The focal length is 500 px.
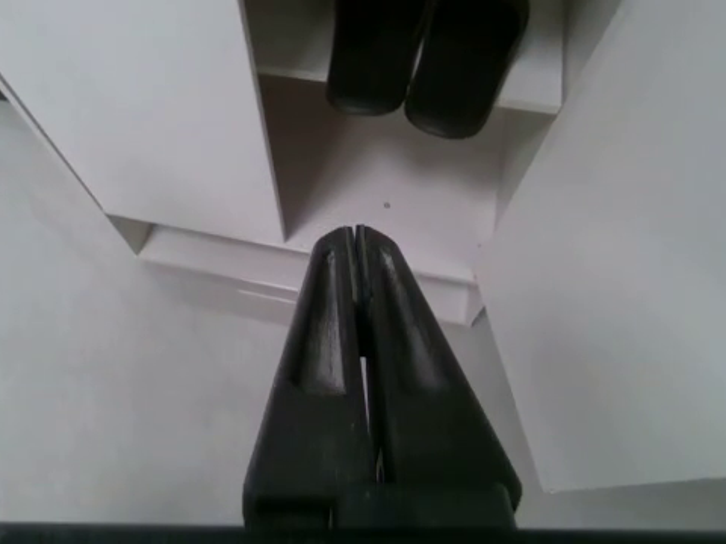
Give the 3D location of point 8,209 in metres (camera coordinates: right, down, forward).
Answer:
(-0.655, -0.116, 0.851)

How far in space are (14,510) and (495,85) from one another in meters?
0.783

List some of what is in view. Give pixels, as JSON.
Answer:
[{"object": "black slippers", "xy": [425, 58]}]

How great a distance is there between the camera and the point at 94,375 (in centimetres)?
70.6

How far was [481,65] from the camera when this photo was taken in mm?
459

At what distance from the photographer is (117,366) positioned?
2.338 feet

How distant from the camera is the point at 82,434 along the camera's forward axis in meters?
0.666

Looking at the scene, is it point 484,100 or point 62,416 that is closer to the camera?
point 484,100

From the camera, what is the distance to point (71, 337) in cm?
73.4

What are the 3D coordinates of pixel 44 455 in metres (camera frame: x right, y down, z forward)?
(-0.447, 0.258, 0.651)

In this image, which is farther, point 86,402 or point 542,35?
point 86,402

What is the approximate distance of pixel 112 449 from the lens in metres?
0.658

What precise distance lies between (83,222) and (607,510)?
91.5 cm

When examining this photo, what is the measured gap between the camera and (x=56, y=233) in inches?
32.71

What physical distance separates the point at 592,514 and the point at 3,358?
2.816ft

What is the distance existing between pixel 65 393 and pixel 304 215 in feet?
1.446

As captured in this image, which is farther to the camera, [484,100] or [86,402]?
[86,402]

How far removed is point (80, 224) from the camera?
0.837 meters
